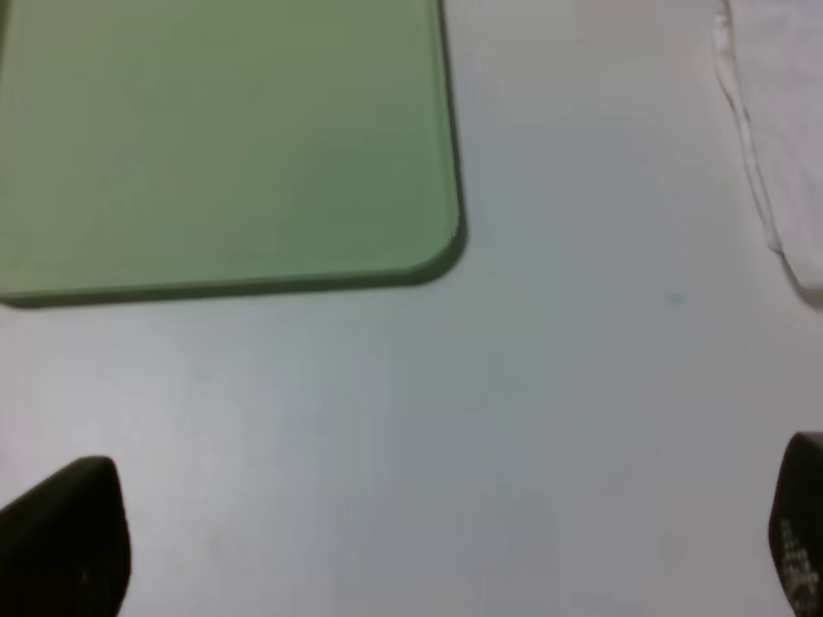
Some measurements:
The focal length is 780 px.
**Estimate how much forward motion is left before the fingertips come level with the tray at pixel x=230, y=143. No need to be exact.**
13 inches

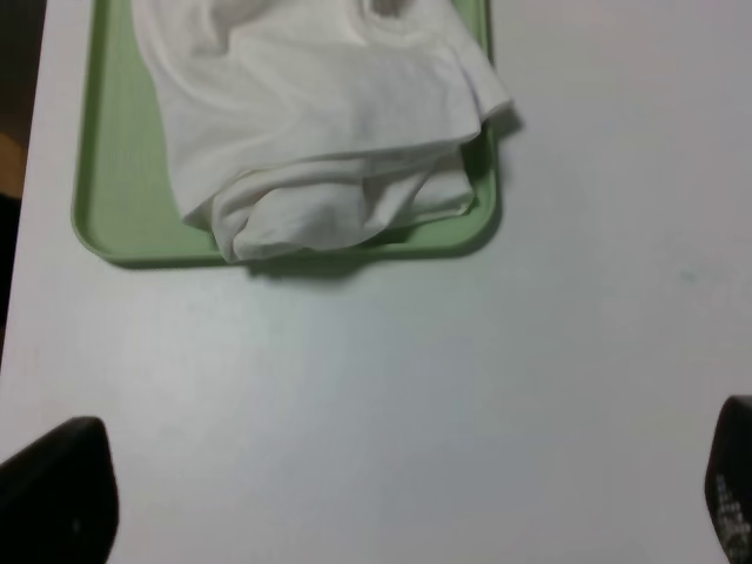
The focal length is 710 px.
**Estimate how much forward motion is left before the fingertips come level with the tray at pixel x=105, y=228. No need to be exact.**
13 inches

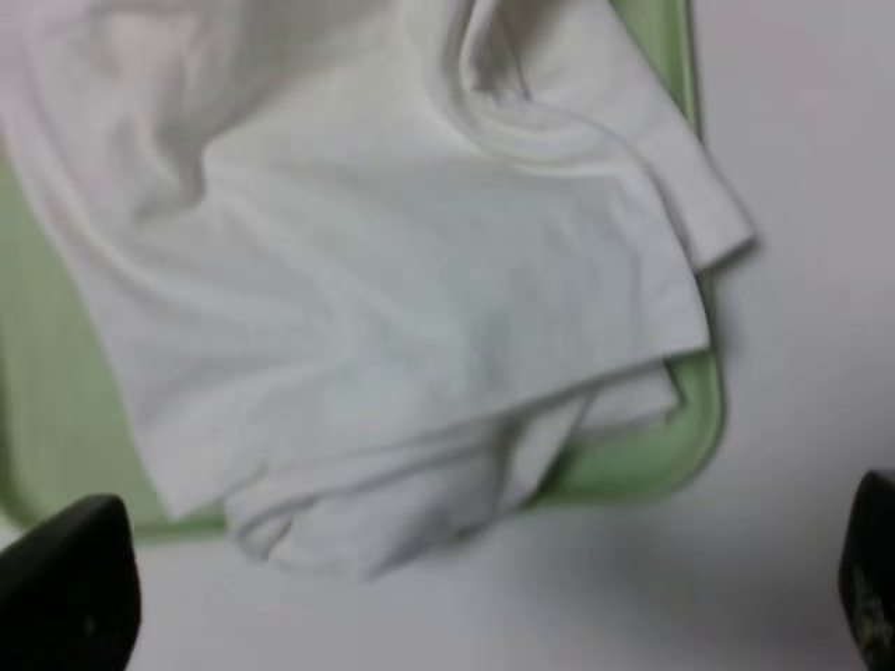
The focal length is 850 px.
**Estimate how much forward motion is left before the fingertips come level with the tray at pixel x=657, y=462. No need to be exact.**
6 inches

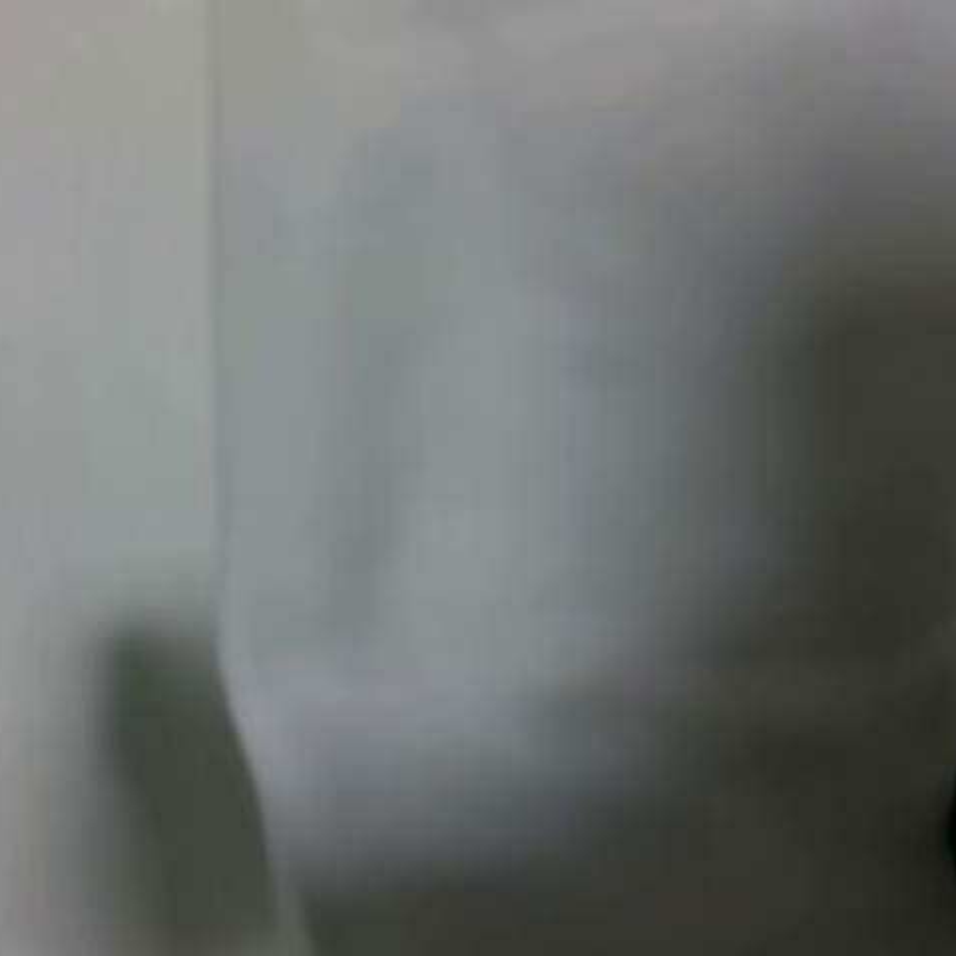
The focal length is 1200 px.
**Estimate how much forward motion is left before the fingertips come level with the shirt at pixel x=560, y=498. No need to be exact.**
1 inch

